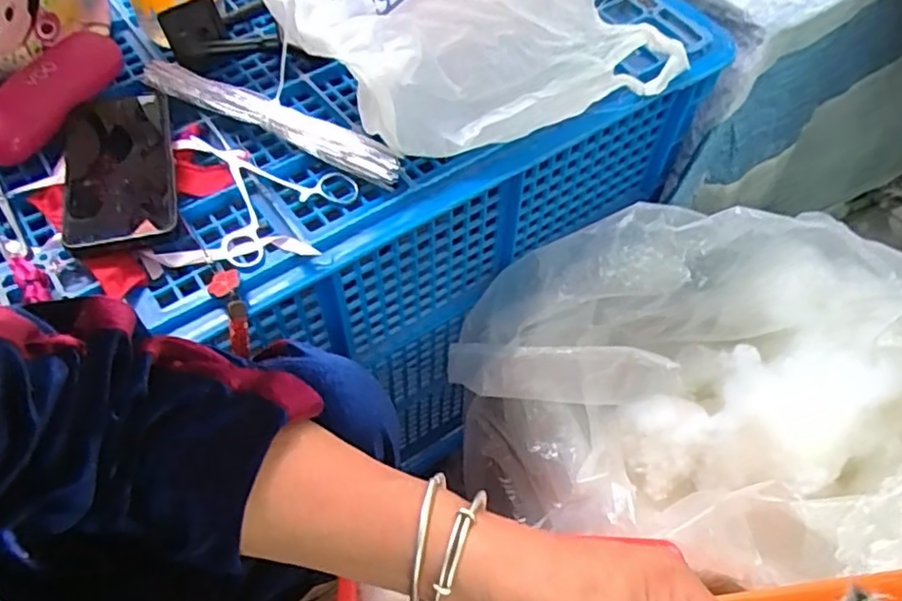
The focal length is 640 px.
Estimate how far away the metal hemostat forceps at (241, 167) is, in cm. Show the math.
Endpoints: (161, 255), (320, 254)
Actual size ≈ 12.3 cm
Apparent size = sqrt((320 - 161)^2 + (255 - 254)^2) = 159 px
Depth = focal length * actual size / apparent size = 640 * 12.3 / 159 = 49.5 cm
